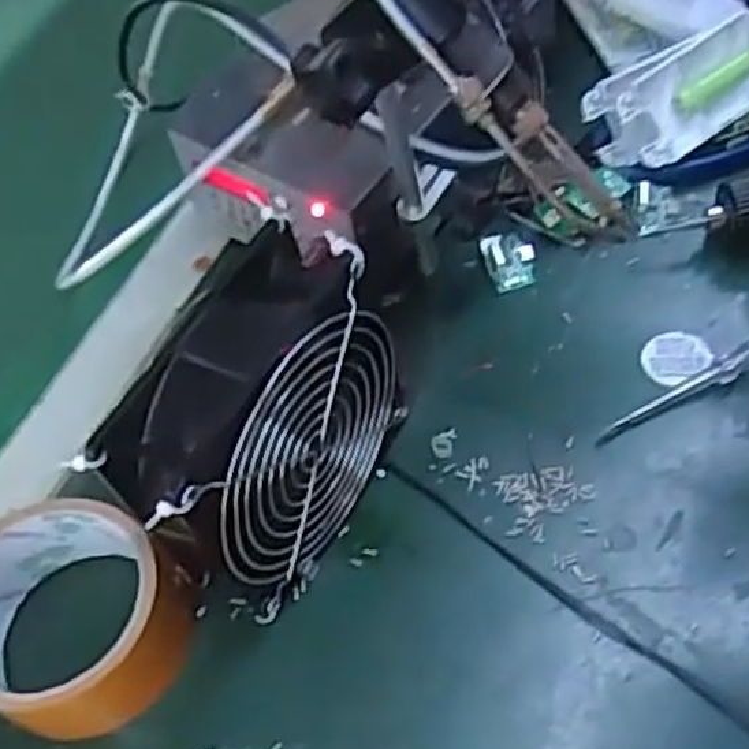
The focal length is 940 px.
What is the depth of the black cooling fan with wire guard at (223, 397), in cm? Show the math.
Opposite edges: (360, 249), (154, 530)
Actual span ~ 14.0 cm
Span in the image = sqrt((360 - 154)**2 + (530 - 249)**2) = 348 px
Depth = focal length * actual span / span in the image = 940 * 14.0 / 348 = 37.8 cm
